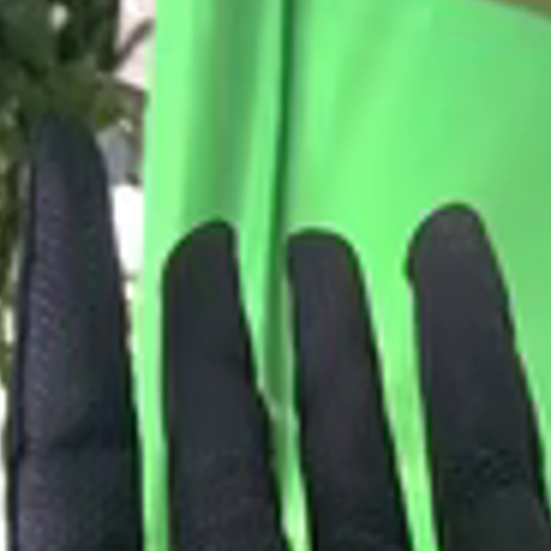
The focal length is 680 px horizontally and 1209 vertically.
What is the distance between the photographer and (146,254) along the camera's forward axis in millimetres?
1273

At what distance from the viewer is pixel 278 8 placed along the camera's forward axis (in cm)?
122.0

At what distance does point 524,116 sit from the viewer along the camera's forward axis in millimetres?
1073

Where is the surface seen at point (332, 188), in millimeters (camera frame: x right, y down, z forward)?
(102, -84, 1191)

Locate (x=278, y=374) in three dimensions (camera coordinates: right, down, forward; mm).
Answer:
(8, 102, 1230)

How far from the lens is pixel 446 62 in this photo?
3.653 feet

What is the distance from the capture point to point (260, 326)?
1.23 metres

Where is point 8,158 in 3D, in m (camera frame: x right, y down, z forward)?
(-1.085, -0.264, 2.915)

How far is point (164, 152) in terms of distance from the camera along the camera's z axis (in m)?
1.26

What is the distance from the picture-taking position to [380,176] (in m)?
1.16

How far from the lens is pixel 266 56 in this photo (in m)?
1.23

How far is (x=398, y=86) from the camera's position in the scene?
114.4cm
